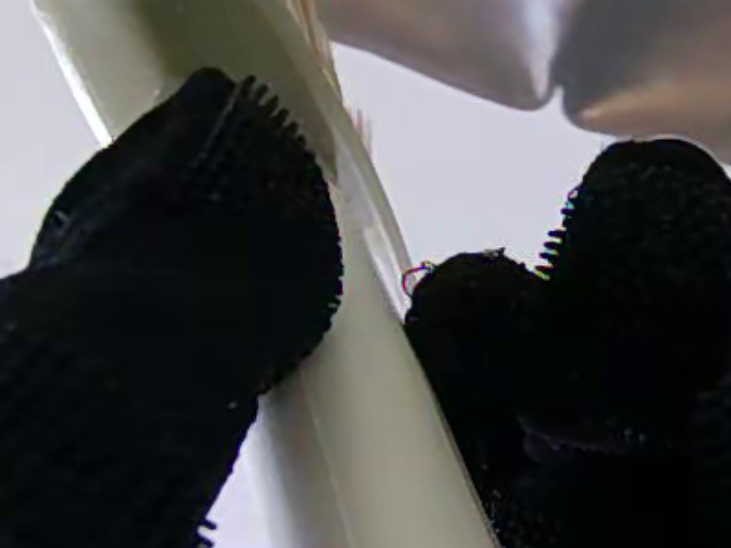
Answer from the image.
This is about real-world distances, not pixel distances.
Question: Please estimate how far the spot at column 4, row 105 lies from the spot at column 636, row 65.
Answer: Close to 10.8 inches.

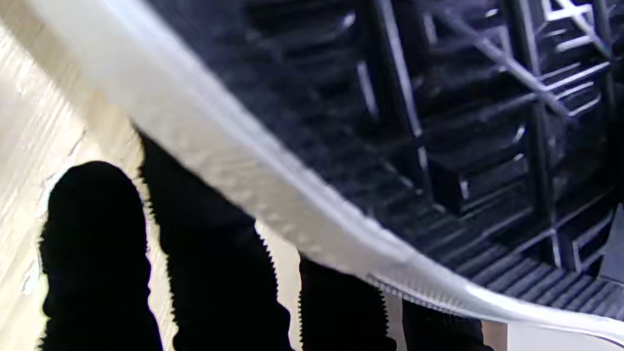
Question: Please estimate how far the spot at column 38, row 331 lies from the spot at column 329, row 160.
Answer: Close to 7.4 inches.

